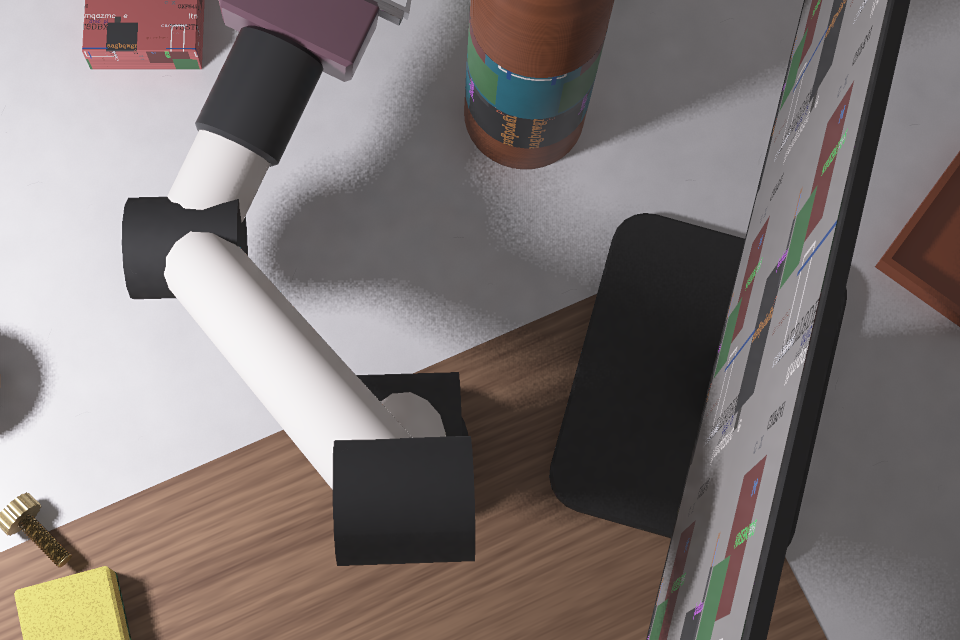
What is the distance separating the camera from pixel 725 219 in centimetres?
111.9

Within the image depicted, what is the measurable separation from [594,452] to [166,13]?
0.43 metres

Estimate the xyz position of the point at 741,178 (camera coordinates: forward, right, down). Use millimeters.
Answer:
(1128, 189, -102)

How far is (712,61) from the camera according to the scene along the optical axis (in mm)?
1153

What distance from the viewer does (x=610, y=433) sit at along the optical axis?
3.484ft

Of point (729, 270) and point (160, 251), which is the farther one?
point (729, 270)

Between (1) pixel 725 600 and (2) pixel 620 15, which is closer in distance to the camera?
(1) pixel 725 600

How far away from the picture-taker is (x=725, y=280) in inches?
43.11

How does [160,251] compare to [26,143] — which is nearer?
[160,251]

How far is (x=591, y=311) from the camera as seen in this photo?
3.595 feet

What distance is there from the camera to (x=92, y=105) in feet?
3.70

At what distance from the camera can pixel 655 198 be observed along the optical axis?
1.12 meters

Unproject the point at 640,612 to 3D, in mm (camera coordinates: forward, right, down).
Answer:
(1039, 107, 195)

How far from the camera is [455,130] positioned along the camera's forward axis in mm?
1131

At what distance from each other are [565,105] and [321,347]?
0.876ft

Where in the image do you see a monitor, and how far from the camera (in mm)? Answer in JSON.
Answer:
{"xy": [759, 351], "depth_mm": 798}

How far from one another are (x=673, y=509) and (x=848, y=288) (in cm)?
20.8

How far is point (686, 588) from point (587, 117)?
1.406 ft
